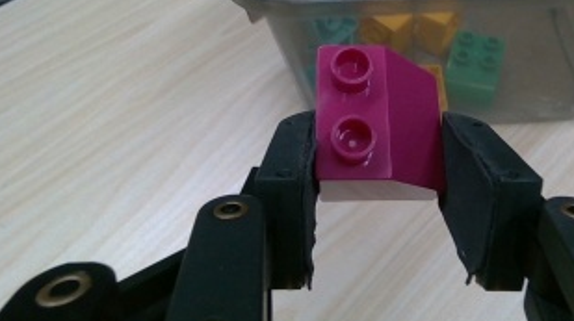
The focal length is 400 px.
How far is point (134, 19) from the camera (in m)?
0.328
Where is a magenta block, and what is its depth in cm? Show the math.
Position in the image: (376, 106)
Edges: (379, 47), (379, 179)
Apparent size = 179 - 47 = 132 px
Physical size ~ 2.9 cm
Distance = focal length * physical size / apparent size = 400 * 2.9 / 132 = 8.8 cm
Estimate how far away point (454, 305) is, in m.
0.208
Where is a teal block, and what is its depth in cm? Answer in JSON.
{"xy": [472, 71], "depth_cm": 19.9}
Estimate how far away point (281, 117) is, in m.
0.272
